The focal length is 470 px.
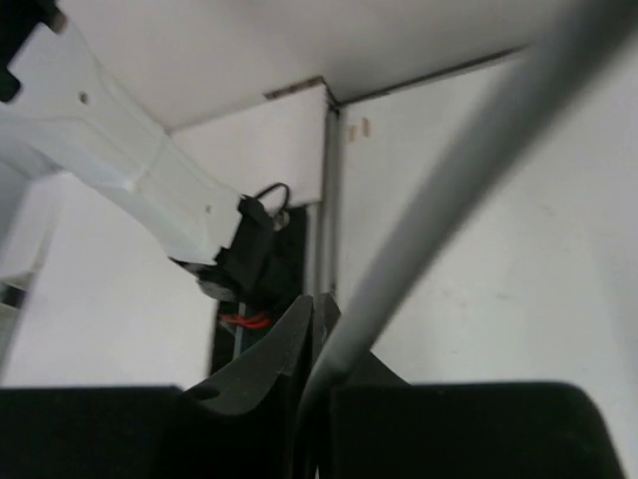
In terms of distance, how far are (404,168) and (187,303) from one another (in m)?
0.30

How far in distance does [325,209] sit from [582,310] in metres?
0.28

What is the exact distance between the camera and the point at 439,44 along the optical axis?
1.941ft

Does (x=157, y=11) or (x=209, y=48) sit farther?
(x=209, y=48)

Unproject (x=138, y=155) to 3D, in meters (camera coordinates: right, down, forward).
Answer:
(-0.117, -0.054, 0.304)

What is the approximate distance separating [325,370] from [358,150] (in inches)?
19.27

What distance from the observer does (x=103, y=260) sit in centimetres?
67.8

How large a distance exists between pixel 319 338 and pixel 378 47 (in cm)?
57.0

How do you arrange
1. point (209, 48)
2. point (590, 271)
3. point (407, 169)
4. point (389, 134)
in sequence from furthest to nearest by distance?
point (209, 48) > point (389, 134) > point (407, 169) > point (590, 271)

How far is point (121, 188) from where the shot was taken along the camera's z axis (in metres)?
0.31

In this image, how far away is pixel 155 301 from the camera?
0.59 meters

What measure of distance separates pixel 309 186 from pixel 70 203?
46.8 cm

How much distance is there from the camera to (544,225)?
41.2 centimetres

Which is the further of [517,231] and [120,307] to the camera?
[120,307]

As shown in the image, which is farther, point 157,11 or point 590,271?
point 157,11

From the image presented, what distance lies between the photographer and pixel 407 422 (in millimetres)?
32

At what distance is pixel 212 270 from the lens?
392mm

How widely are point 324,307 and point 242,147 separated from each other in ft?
1.79

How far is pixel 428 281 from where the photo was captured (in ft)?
1.44

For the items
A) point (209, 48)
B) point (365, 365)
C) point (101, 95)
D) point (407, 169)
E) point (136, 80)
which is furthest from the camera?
point (136, 80)

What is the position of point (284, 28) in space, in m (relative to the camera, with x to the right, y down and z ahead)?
(-0.043, -0.262, 0.579)

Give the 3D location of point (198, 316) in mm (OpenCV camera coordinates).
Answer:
(-140, 90, 543)

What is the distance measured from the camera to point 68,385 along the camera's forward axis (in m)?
0.59
